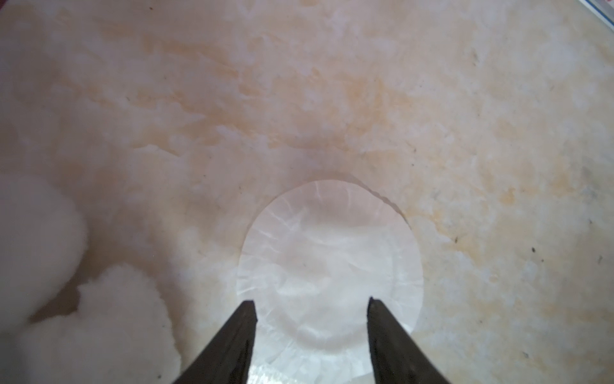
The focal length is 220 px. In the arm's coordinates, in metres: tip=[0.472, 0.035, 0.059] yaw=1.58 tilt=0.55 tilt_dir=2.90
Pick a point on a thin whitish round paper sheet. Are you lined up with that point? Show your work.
Thin whitish round paper sheet: pixel (329, 252)
Spot straight below the gripper: (299, 277)
Gap right in the image ≈ 0.020 m
Gap up in the image ≈ 0.014 m
Image right, in the arm's axes = (cos(yaw), sin(yaw)) = (cos(1.58), sin(1.58)) = (-0.009, 1.000)
Image up, in the arm's axes = (-sin(yaw), cos(yaw)) = (-1.000, -0.009)
Move = gap right * image right + gap up * image up = 0.020 * (-0.009, 1.000) + 0.014 * (-1.000, -0.009) = (-0.014, 0.020) m
New position = tip + move = (0.472, 0.035) + (-0.014, 0.020) = (0.458, 0.055) m
Distance to move = sqrt((-0.014)^2 + 0.020^2) = 0.024 m
Lined up (within 0.02 m)? 0.024 >= 0.02, so no
